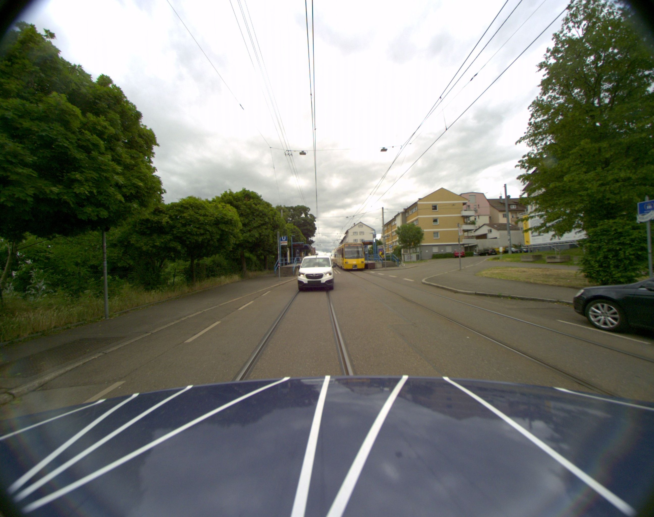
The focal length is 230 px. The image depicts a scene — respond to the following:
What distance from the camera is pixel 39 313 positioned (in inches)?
251

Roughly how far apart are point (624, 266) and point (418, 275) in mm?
11937

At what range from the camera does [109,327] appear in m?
6.34

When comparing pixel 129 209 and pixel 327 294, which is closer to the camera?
pixel 129 209

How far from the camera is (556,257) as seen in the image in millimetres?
20735

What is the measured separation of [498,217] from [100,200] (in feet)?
266

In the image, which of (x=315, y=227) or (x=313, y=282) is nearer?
(x=313, y=282)

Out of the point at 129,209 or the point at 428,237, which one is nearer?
the point at 129,209

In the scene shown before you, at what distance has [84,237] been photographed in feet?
17.1

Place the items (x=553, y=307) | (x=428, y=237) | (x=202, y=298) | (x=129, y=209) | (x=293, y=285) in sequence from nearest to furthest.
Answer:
(x=129, y=209)
(x=553, y=307)
(x=202, y=298)
(x=293, y=285)
(x=428, y=237)

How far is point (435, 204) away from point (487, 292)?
4044cm

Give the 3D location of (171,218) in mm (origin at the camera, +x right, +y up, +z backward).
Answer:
(-6319, 1713, -9275)

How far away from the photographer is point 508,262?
969 inches

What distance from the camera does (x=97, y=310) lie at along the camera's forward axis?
704 centimetres

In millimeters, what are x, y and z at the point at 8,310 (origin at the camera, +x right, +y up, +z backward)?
(-7834, -1209, -5627)

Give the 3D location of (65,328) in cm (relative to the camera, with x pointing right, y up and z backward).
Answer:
(-681, -174, -594)

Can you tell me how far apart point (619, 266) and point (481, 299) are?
4.36 metres

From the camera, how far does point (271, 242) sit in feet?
59.7

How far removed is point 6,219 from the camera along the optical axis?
141 inches

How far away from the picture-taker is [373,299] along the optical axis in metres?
9.41

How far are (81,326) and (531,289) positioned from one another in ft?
52.0

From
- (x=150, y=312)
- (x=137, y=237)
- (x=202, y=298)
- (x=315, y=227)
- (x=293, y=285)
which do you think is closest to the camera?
(x=150, y=312)

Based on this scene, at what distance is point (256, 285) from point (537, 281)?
625 inches
